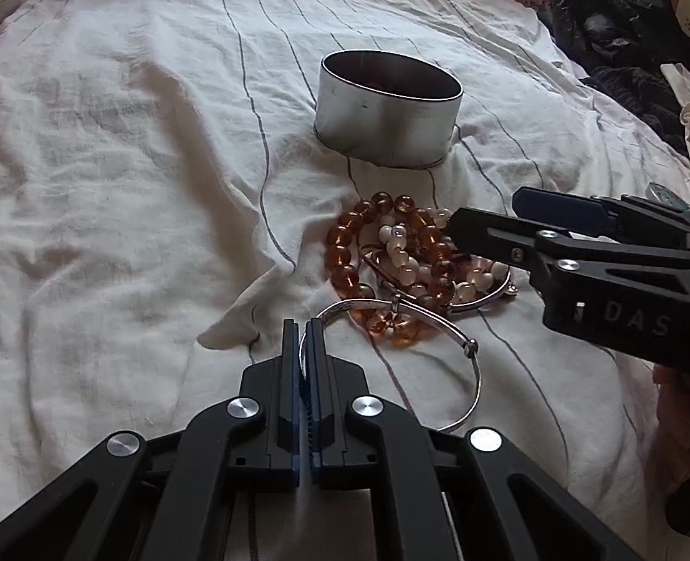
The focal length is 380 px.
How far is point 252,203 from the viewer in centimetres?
16.3

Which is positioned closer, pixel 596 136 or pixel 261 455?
pixel 261 455

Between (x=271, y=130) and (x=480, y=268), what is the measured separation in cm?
13.7

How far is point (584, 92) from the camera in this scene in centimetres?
53.6

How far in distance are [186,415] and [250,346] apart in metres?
0.035

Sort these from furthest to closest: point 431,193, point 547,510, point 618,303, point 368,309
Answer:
1. point 431,193
2. point 368,309
3. point 618,303
4. point 547,510

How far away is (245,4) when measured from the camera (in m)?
0.413

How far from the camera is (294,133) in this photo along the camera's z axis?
217mm

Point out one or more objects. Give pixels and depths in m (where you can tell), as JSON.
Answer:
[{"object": "thin silver bangle", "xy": [446, 346]}, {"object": "small round lid", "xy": [664, 196]}, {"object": "round silver tin", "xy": [388, 117], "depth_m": 0.207}, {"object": "striped white bedsheet", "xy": [78, 201], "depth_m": 0.134}]

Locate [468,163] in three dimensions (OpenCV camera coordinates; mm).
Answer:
(90, -81, 256)

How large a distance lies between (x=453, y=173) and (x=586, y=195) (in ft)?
0.452

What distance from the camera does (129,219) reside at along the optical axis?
0.137m

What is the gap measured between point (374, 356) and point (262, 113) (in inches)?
6.69

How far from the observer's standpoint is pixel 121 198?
0.470 ft

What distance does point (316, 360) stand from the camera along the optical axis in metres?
0.104

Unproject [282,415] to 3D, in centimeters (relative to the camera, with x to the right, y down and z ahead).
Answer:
(-1.3, 3.1, 8.2)

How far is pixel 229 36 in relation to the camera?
29.4 cm
